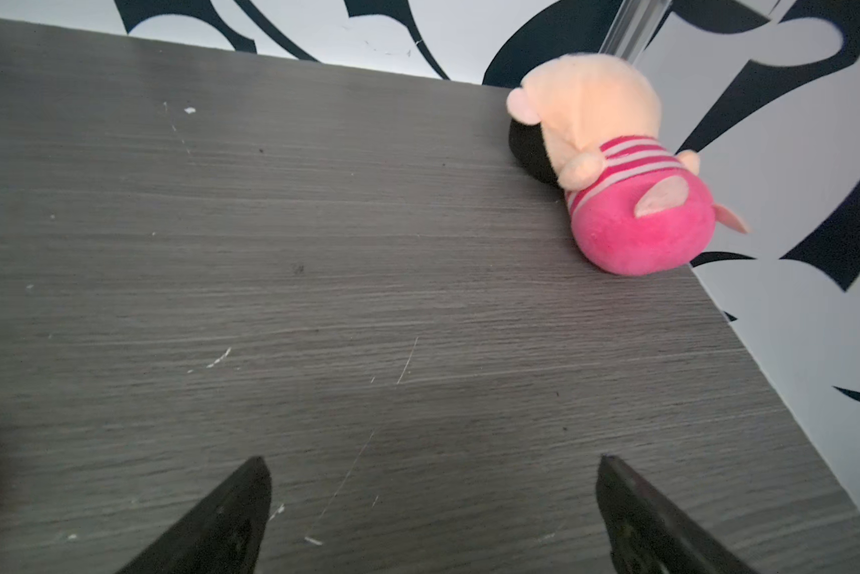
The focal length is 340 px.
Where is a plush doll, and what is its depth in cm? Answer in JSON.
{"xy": [621, 185], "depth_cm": 21.7}
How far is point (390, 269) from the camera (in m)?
0.216
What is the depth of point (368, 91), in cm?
34.0
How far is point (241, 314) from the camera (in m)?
0.180
